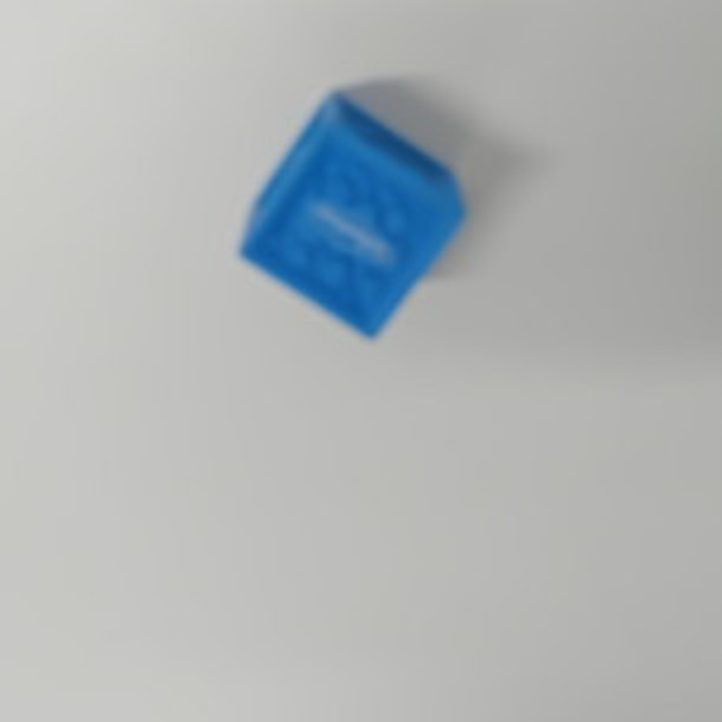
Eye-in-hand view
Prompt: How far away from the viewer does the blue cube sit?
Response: 38.0 cm

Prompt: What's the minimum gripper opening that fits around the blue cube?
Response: 5.8 cm

